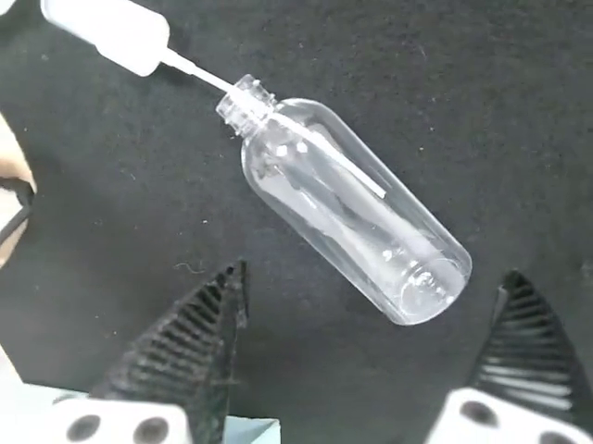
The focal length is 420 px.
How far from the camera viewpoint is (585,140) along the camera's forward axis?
0.536 feet

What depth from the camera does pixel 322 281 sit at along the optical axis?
0.675 feet

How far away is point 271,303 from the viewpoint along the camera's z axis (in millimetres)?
215

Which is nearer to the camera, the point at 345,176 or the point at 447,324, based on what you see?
the point at 345,176

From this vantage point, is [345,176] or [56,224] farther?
[56,224]

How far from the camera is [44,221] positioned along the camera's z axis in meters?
0.208

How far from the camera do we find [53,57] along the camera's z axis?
0.562 ft

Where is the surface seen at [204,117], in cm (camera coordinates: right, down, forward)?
(-3.6, -4.2, 17.5)

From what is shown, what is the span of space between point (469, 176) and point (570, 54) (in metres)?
0.055

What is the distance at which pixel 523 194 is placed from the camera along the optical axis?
0.176 metres

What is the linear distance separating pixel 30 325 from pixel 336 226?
18.8 cm

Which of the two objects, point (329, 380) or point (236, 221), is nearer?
point (236, 221)

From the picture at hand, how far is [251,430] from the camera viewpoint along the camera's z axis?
25.2 centimetres

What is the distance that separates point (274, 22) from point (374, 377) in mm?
182

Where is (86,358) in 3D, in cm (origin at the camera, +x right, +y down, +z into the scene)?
(-12.0, 8.2, 24.9)

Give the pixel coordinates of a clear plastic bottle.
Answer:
[353, 216]

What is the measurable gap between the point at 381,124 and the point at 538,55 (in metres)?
0.059

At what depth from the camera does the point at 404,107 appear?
0.165 m
